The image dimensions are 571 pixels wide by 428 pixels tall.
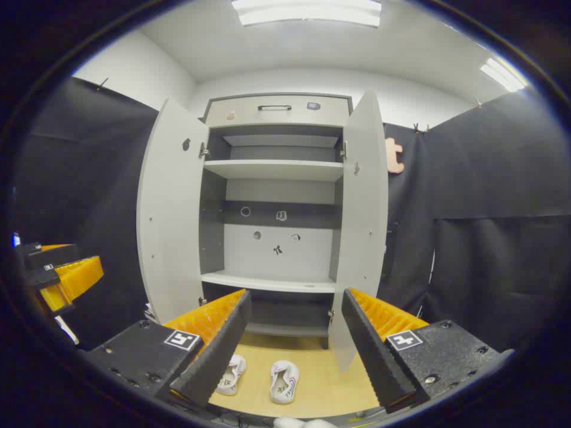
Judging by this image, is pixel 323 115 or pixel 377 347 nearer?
pixel 377 347

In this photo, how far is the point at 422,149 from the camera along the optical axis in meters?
1.051

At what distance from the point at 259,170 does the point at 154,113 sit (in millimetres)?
1043

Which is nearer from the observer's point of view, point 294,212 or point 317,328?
point 317,328

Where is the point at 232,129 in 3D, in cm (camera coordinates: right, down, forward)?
(-20.0, -35.6, 62.4)

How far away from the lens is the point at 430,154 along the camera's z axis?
1.017 meters

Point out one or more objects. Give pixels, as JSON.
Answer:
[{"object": "floor", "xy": [322, 381]}]

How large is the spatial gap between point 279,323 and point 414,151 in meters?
1.430

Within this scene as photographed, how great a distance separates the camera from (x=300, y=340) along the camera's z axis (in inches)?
24.55

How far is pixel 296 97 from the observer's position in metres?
0.578

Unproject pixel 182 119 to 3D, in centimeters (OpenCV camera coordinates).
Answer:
(-29.8, -30.8, 42.6)

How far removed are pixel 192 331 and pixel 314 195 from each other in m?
0.797

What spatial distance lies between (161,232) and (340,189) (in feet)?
2.015

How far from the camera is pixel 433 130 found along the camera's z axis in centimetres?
97.1

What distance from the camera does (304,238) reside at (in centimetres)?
83.1

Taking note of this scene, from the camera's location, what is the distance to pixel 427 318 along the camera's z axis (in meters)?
0.833

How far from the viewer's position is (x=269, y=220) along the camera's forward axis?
84.3 centimetres

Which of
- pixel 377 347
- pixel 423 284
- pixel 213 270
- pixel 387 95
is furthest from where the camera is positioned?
pixel 387 95
